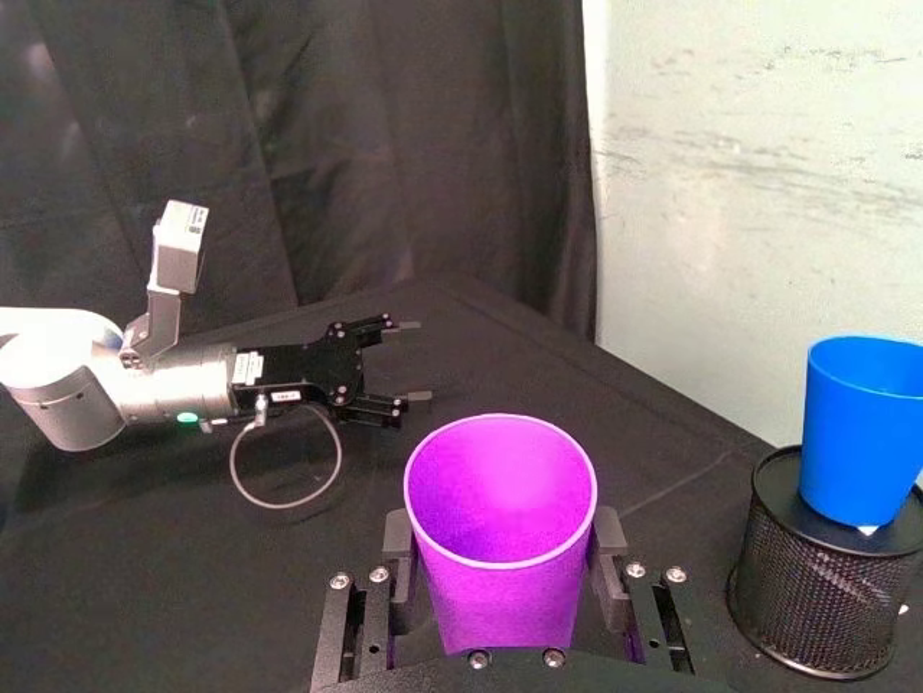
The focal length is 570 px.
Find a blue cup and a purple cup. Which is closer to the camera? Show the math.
Blue cup: at (863, 403), depth ~ 24.8 cm
Purple cup: at (498, 484), depth ~ 17.4 cm
Depths: 17.4 < 24.8
Answer: purple cup
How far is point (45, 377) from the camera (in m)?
0.379
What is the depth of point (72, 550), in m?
0.449
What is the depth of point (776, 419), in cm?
79.6
